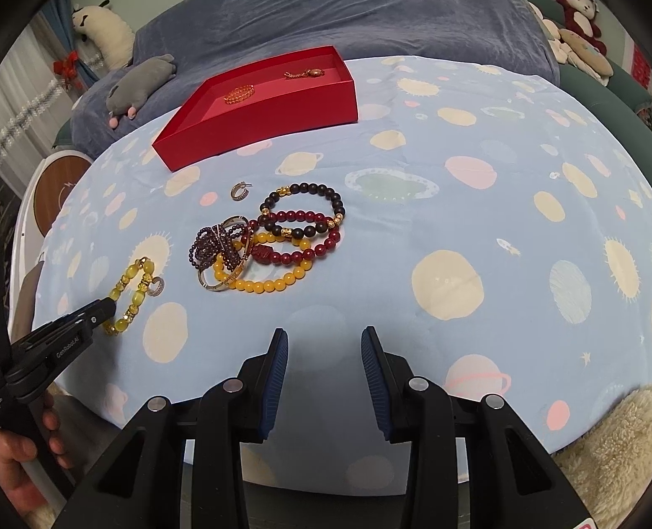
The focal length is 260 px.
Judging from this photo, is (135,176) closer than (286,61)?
Yes

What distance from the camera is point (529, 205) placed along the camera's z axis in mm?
160

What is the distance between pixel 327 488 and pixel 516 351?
12.8cm

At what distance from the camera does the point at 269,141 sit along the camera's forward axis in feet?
0.839

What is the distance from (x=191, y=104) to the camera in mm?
313

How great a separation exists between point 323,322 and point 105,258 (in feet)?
0.901

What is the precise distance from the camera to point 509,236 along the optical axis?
0.151 m

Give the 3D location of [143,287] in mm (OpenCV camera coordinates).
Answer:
(-159, 19, 185)

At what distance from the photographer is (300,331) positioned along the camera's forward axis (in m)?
0.147

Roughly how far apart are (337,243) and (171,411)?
0.452 ft

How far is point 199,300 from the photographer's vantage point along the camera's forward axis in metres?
0.170

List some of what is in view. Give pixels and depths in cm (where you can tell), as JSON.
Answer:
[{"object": "red box", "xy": [259, 116], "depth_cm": 23.1}, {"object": "bracelet", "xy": [131, 284]}]

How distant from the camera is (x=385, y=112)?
25.2cm

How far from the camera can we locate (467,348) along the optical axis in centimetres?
12.3

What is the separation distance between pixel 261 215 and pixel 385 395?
0.151 meters

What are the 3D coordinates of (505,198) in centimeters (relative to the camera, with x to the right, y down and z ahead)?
(14.4, -5.5, 16.8)

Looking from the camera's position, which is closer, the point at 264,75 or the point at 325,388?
the point at 325,388

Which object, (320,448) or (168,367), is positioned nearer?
(320,448)
